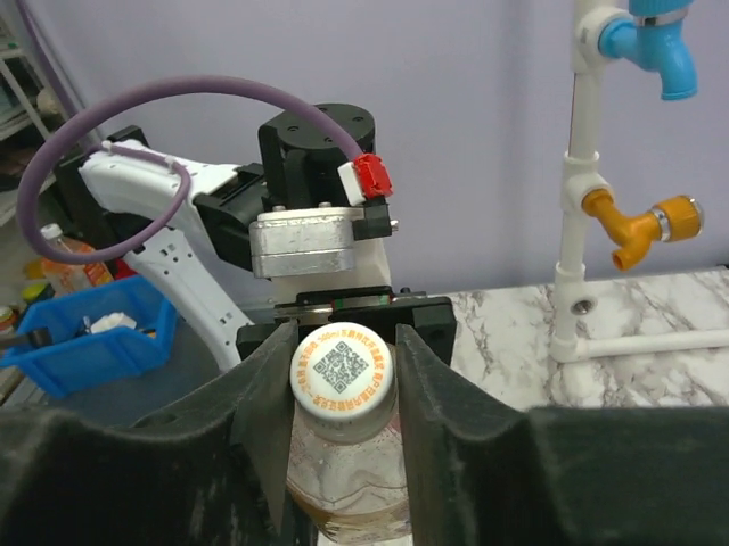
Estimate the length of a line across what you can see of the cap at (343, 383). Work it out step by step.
Actual size: about 3.3 cm
Edge pixels: (343, 322), (343, 443)
Size in the image = 443 - 322 = 121 px
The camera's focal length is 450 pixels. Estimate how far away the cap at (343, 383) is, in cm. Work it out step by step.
Distance from the camera = focal length * actual size / size in the image = 450 * 3.3 / 121 = 12.3 cm
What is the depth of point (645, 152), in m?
0.66
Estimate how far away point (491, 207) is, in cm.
73.2
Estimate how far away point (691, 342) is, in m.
0.61
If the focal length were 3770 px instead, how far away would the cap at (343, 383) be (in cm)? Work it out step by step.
Distance from the camera = focal length * actual size / size in the image = 3770 * 3.3 / 121 = 102.8 cm
